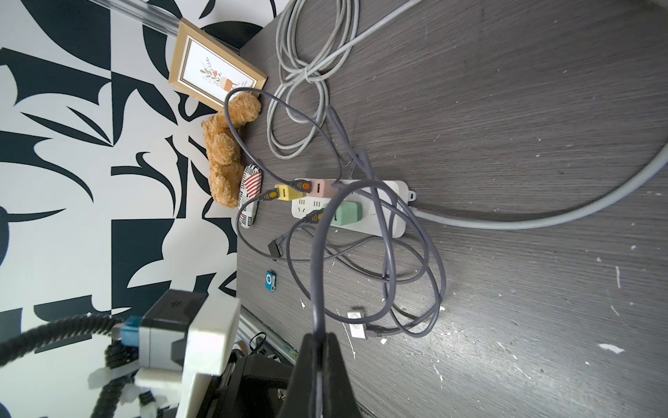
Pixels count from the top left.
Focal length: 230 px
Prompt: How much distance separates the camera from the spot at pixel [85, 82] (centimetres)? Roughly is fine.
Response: 52 centimetres

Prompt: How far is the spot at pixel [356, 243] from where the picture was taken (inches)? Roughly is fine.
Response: 15 inches

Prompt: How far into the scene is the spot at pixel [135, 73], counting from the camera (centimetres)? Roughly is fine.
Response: 58 centimetres

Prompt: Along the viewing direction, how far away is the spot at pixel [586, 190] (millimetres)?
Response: 206 millimetres

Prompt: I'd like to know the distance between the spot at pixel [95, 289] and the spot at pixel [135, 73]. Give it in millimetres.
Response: 496 millimetres

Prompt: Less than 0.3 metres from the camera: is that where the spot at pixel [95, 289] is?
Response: nope

